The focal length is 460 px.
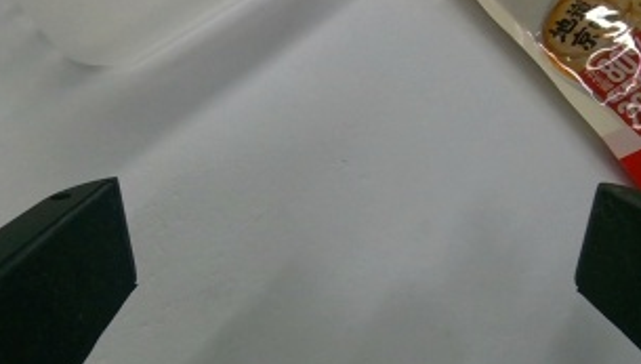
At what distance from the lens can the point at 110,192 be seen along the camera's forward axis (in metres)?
0.083

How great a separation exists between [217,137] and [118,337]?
0.074 m

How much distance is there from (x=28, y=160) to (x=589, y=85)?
0.653ft

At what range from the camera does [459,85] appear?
0.168 meters

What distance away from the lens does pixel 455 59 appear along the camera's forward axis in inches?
6.90

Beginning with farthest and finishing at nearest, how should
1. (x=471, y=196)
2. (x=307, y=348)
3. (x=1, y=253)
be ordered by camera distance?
(x=471, y=196), (x=307, y=348), (x=1, y=253)

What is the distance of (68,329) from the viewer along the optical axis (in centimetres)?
7.0

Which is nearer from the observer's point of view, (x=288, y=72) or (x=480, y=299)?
(x=480, y=299)

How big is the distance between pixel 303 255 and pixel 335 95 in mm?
64

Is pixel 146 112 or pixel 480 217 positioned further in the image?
pixel 146 112

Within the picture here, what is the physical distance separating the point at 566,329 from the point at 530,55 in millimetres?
103

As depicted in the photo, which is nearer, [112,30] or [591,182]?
[591,182]

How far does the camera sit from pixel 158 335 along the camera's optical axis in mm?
129

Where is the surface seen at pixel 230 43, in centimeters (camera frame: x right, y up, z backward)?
(-3.7, 5.7, -19.1)

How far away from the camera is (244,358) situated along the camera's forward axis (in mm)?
124

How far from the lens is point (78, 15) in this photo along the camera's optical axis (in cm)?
16.6

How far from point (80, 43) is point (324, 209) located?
115mm

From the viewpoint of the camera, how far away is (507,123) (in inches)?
6.20

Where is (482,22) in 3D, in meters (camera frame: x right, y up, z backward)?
(0.065, 0.064, -0.185)

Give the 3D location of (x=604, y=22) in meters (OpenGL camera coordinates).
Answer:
(0.097, 0.055, -0.158)

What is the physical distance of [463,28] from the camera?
0.184 metres

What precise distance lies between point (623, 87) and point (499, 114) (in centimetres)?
3.8

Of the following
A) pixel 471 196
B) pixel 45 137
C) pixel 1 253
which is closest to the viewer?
pixel 1 253
